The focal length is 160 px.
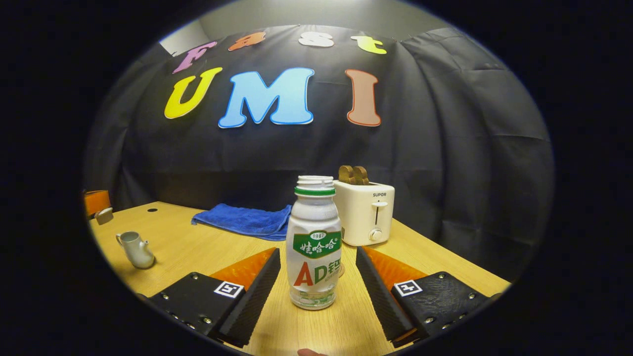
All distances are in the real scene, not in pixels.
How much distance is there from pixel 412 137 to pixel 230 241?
0.737 m

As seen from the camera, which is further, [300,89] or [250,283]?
[300,89]

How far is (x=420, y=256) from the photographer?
0.261 meters

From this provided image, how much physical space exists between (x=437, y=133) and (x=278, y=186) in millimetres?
675

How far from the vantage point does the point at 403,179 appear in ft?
1.858

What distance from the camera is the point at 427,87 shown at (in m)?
0.469

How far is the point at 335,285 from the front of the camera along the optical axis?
0.460ft

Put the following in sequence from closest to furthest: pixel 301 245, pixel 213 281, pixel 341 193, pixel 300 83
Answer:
1. pixel 213 281
2. pixel 301 245
3. pixel 341 193
4. pixel 300 83

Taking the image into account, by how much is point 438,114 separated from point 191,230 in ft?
3.337

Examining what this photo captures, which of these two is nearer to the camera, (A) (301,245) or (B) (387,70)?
(A) (301,245)

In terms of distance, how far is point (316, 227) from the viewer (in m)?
0.120

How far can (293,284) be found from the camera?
5.35 inches

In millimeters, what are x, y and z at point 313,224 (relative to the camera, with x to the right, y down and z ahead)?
(-3, 39, 121)

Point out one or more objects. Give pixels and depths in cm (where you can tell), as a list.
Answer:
- little white teapot (136, 248)
- wooden table (198, 247): 25.4 cm
- water bottle (314, 242)
- boxy white toaster (366, 212): 31.8 cm
- soft blue towel (245, 220): 41.1 cm

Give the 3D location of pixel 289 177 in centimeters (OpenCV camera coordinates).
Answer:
(-9.4, -1.7, 51.8)

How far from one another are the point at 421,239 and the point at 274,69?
0.827m

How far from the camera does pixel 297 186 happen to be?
0.132m

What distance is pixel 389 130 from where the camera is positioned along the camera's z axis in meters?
0.552
